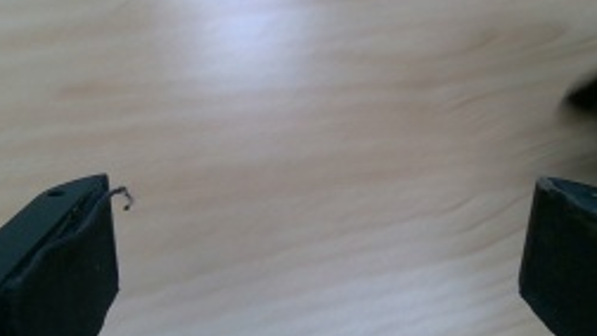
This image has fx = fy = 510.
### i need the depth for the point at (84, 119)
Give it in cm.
Roughly 22.0 centimetres.

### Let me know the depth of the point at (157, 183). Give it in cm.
The point at (157, 183) sits about 20.3 centimetres away.

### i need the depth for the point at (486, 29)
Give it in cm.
Looks like 29.8 centimetres.

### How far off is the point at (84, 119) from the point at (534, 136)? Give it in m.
Close to 0.206 metres.

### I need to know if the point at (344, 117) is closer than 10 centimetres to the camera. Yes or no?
No.

